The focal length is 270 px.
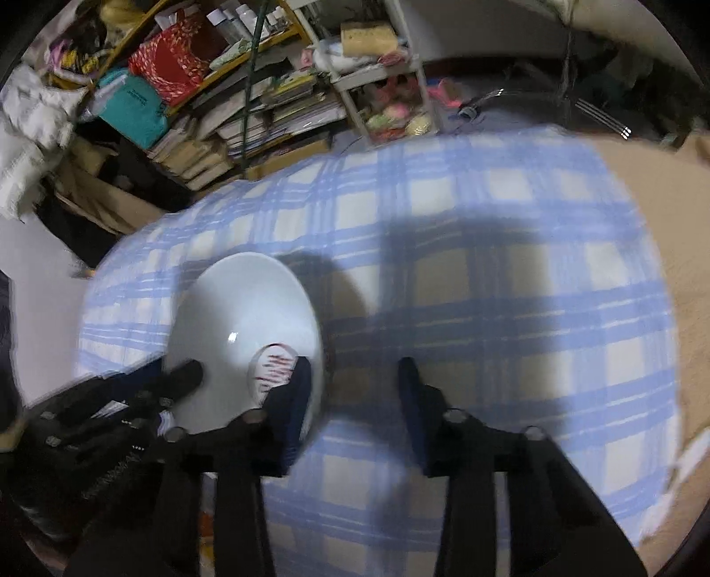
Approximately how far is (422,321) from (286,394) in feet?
0.237

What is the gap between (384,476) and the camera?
111 mm

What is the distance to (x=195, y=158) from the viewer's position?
2.472ft

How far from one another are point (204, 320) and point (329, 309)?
0.079 metres

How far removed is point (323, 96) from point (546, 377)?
2.902ft

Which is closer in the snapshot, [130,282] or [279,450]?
[279,450]

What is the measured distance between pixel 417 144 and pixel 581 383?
186mm

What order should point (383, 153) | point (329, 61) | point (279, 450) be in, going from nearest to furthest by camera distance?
point (279, 450) < point (383, 153) < point (329, 61)

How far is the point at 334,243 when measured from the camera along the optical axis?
16.9 cm

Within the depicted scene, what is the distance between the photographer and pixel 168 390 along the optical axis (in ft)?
0.382

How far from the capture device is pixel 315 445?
0.130m

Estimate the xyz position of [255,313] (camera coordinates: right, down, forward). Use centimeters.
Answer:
(-5.9, 1.1, 15.5)

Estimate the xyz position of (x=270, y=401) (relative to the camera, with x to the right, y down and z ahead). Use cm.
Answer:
(-3.1, 3.8, 9.0)

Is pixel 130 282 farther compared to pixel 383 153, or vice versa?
pixel 130 282

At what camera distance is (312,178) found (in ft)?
0.660

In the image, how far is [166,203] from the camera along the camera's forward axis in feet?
2.895

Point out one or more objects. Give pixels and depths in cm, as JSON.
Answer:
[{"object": "table before cluttered shelves", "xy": [248, 101], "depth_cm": 56.3}]

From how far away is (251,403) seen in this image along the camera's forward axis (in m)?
0.150
